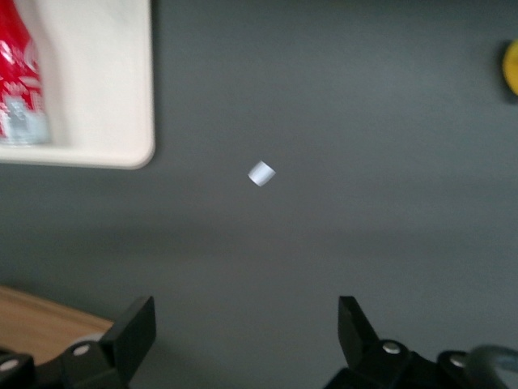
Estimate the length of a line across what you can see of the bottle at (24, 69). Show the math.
Physical size ≈ 14.3 cm
Edge pixels: (24, 24), (24, 144)
Apparent size = 144 − 24 = 120 px
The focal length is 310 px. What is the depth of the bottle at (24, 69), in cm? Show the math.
Distance from the camera = focal length × physical size / apparent size = 310 × 14.3 / 120 = 36.9 cm
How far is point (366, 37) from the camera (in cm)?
39.1
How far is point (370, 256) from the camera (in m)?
0.47
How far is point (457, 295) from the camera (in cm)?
50.5
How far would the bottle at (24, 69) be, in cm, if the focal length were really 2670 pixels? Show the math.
Distance from the camera = focal length × physical size / apparent size = 2670 × 14.3 / 120 = 318.2 cm
